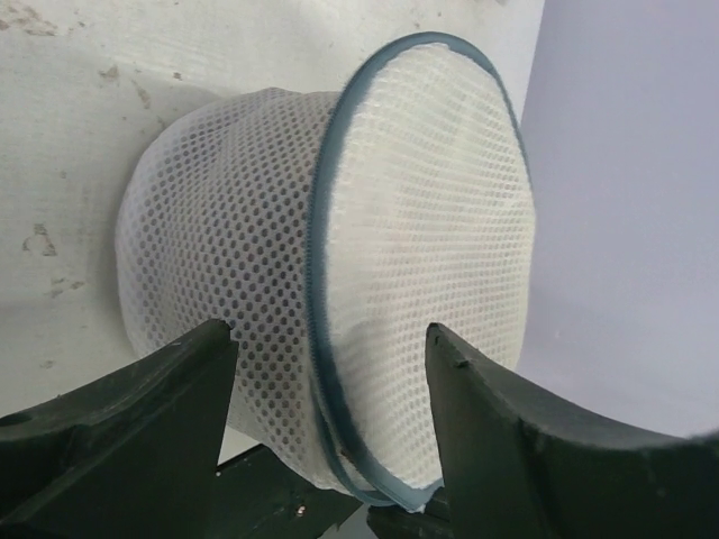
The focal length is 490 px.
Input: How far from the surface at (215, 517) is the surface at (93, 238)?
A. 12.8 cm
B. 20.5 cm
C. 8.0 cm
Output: B
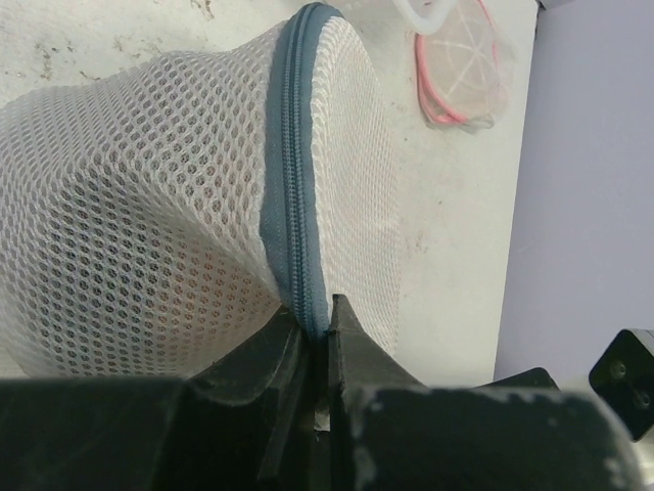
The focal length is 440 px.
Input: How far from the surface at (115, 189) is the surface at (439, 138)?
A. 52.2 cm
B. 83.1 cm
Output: A
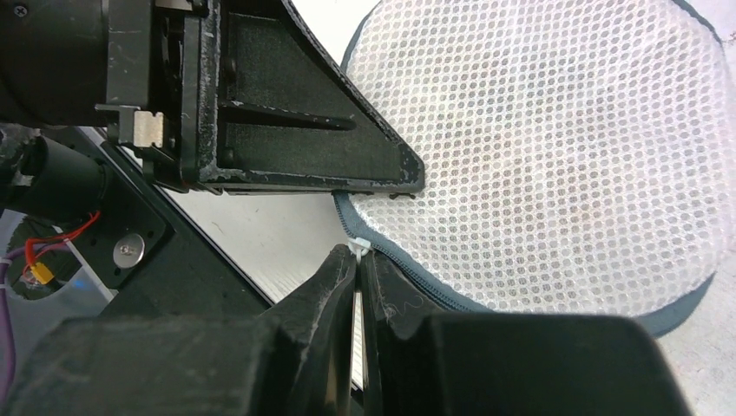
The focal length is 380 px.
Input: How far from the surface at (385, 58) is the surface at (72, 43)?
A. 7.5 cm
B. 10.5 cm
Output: B
